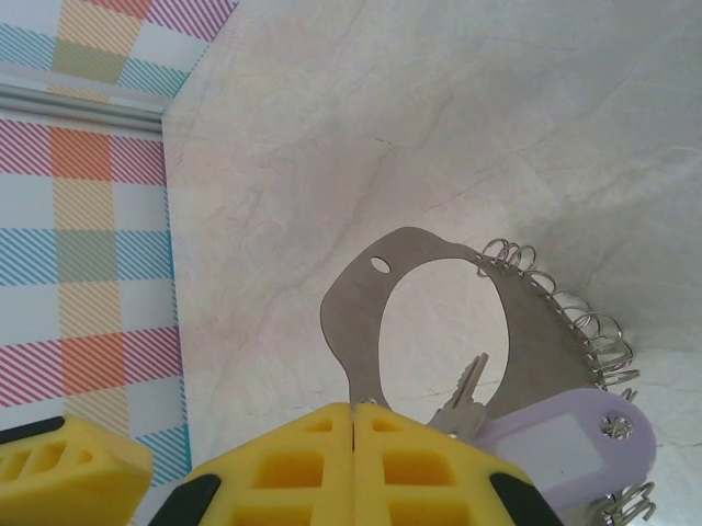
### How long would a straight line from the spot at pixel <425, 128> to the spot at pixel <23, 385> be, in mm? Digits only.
674

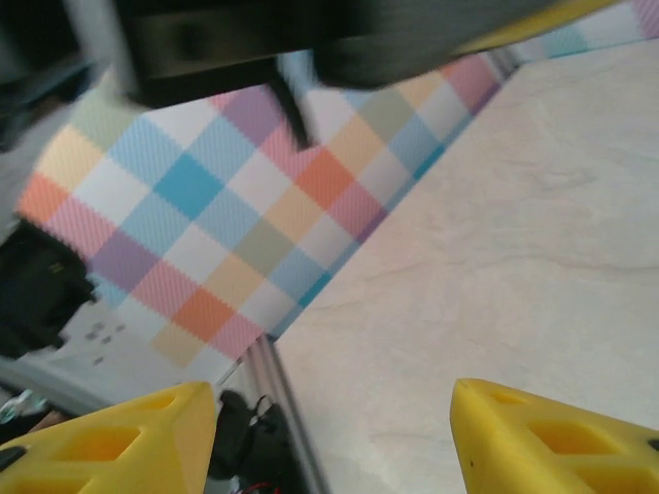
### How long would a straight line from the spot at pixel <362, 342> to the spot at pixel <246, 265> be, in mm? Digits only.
297

